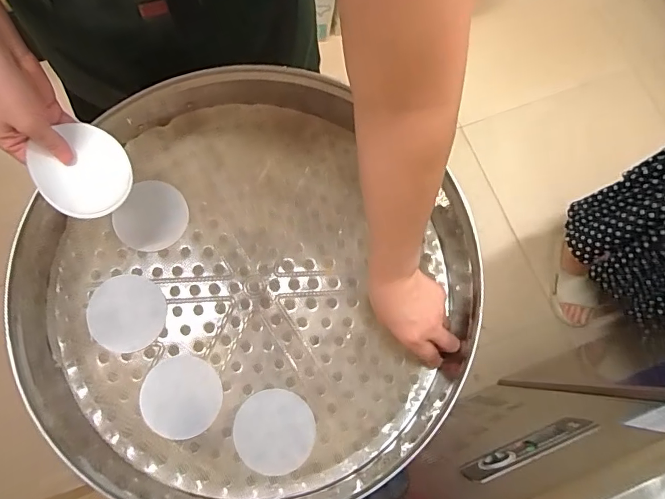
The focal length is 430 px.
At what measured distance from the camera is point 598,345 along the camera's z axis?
116.8cm

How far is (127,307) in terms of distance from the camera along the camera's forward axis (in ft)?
1.698

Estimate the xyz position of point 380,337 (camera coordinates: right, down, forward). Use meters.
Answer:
(0.059, 0.112, 0.544)

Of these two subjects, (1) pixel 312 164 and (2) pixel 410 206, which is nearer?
(2) pixel 410 206

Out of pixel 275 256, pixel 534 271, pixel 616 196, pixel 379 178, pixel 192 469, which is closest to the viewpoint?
pixel 379 178

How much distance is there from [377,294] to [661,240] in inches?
28.18

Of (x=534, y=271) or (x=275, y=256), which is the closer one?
(x=275, y=256)

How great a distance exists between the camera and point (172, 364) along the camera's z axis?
1.640 feet

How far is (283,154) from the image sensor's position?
0.598 meters

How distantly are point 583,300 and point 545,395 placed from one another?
1.867ft

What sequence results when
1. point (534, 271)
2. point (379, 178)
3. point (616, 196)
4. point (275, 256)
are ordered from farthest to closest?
point (534, 271) → point (616, 196) → point (275, 256) → point (379, 178)

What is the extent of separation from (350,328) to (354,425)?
0.383 feet

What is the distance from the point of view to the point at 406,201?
370 millimetres

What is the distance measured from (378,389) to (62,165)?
1.443 ft

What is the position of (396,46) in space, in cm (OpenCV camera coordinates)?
(3.8, -12.3, 26.9)

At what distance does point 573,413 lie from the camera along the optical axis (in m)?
0.663

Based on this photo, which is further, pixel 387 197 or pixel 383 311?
pixel 383 311

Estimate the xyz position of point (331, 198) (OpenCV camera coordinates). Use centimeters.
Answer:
(-0.3, -6.8, 58.5)

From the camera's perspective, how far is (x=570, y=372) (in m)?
1.162

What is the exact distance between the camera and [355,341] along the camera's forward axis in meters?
0.539

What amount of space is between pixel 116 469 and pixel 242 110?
0.477 metres

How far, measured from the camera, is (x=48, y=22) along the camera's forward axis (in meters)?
0.497

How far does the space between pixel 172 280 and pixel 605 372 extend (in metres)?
1.113
